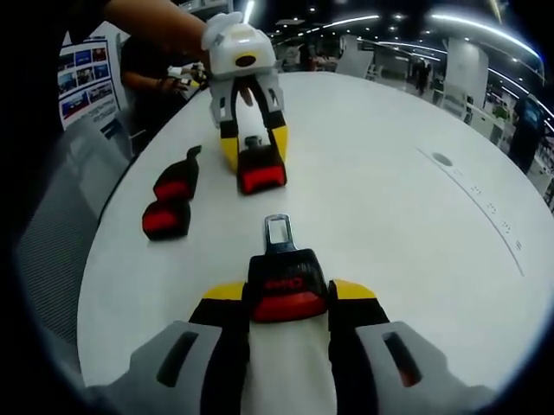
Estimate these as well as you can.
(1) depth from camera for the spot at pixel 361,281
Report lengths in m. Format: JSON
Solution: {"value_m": 0.129}
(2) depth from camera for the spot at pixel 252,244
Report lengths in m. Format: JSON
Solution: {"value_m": 0.164}
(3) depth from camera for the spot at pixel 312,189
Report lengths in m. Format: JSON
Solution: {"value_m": 0.211}
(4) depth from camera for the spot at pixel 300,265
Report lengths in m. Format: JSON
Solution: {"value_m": 0.117}
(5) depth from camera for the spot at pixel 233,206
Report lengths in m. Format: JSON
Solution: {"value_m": 0.201}
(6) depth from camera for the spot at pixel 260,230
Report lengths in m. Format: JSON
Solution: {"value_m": 0.174}
